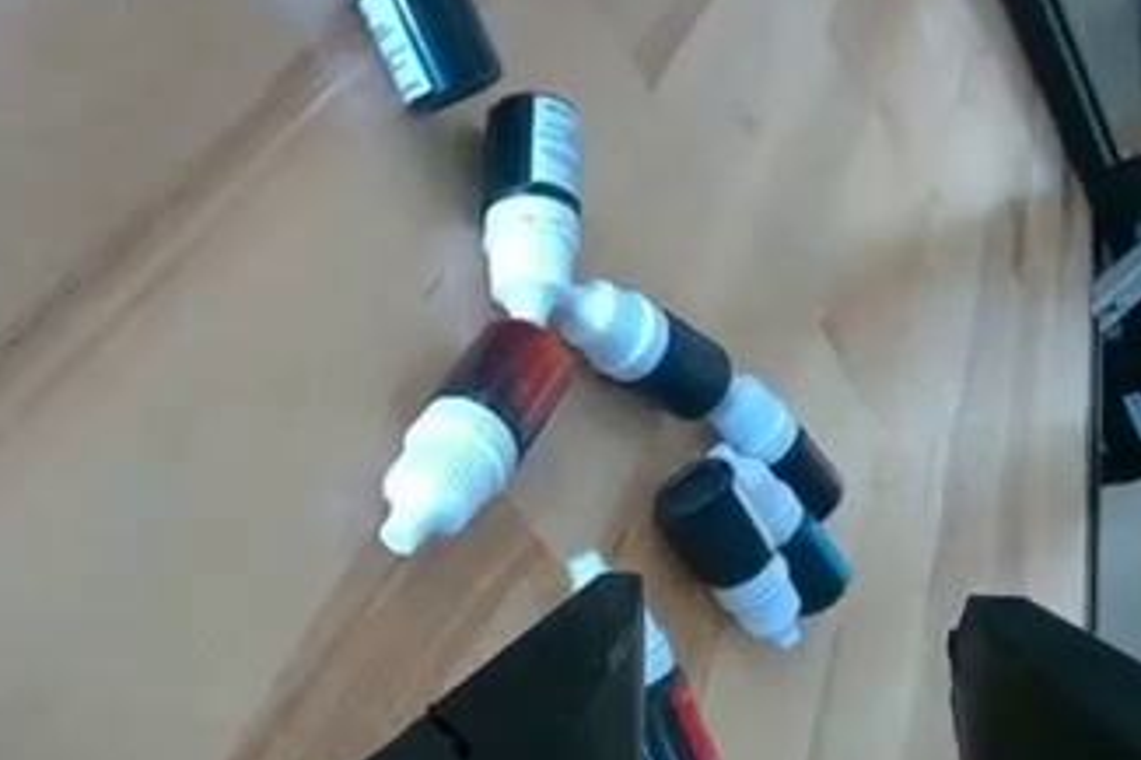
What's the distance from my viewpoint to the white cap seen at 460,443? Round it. about 0.17 m
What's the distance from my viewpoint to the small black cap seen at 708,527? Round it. about 0.23 m
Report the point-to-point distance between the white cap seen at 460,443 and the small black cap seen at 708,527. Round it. about 0.07 m
